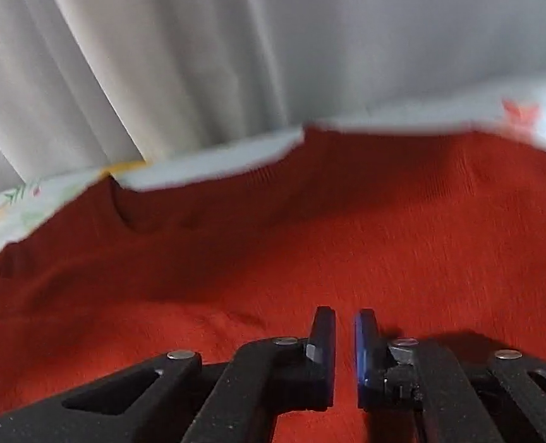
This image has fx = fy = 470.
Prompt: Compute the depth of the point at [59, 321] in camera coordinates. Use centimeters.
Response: 27 cm

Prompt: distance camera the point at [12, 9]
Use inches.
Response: 13 in

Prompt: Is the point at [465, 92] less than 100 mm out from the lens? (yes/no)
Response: No

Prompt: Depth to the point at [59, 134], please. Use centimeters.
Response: 42 cm

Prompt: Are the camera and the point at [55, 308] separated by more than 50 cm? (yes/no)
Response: No

